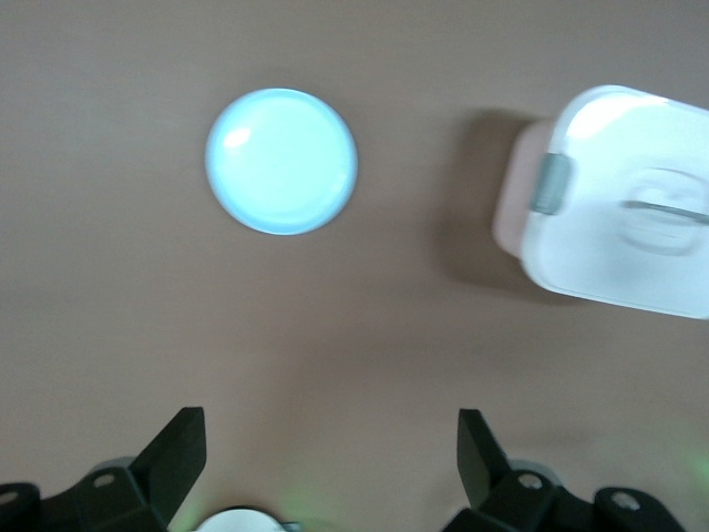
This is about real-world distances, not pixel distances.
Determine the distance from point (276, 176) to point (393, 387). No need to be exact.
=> I get 37cm.
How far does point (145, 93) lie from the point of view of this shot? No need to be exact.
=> Roughly 53cm.
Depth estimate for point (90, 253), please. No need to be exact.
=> About 57cm from the camera.
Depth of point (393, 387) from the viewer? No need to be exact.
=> The depth is 68cm.
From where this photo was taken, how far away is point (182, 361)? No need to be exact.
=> Approximately 62cm.
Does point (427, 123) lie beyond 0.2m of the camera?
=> Yes
